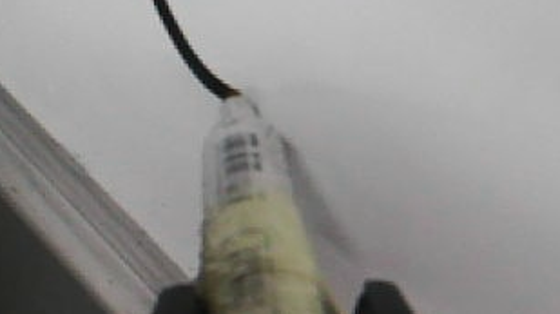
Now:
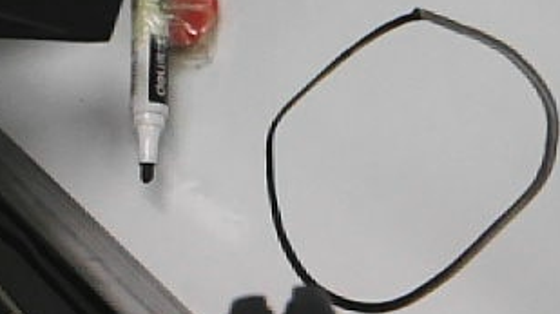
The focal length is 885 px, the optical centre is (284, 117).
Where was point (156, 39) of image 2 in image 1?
out of view
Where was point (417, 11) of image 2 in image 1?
out of view
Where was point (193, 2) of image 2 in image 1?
out of view
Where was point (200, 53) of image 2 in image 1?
out of view
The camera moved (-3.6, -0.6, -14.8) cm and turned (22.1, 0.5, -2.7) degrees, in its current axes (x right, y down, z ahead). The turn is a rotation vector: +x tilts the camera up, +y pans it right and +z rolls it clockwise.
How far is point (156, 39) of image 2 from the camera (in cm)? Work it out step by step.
Match in image 1: out of view, so can't triangulate
Depth: about 34.7 cm
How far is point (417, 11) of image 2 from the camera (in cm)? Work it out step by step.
Match in image 1: out of view, so can't triangulate
Depth: about 32.8 cm
